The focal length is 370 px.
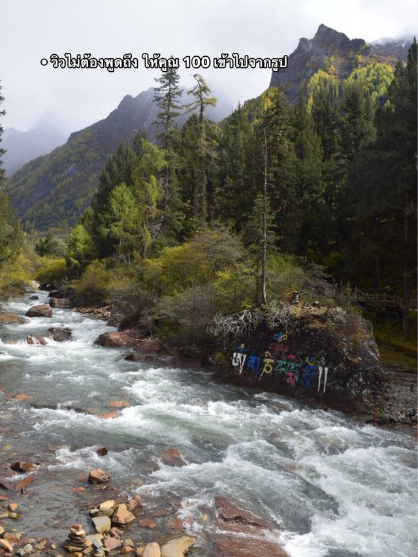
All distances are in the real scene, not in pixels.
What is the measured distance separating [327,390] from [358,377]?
122cm

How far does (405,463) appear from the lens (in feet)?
31.0

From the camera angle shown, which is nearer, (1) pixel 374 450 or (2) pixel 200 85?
(1) pixel 374 450

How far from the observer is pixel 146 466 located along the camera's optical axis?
8.38 meters

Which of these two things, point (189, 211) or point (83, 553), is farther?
point (189, 211)

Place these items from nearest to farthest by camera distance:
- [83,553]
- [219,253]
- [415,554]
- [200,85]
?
[83,553], [415,554], [219,253], [200,85]

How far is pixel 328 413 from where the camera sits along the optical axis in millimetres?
12758

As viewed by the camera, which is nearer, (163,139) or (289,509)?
(289,509)

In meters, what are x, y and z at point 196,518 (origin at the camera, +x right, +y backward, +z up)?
(-0.23, -6.55, -4.30)

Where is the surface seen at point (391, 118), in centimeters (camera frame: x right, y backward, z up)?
(1048, -2097, 918)

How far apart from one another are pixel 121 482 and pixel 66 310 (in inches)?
1199

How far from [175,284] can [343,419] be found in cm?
1483

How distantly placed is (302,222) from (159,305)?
15.2 metres

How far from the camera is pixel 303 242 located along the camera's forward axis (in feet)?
102

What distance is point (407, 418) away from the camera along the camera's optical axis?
39.8 feet

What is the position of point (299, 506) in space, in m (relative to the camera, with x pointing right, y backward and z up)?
(1.85, -7.48, -4.66)

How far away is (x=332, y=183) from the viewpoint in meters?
33.1

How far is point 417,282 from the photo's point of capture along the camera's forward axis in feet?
70.3

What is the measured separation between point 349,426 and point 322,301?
6358 mm

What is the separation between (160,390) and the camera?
14195mm

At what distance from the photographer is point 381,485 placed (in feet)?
27.5

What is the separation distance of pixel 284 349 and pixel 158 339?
8.76 m

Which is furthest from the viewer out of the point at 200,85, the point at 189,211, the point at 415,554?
the point at 189,211
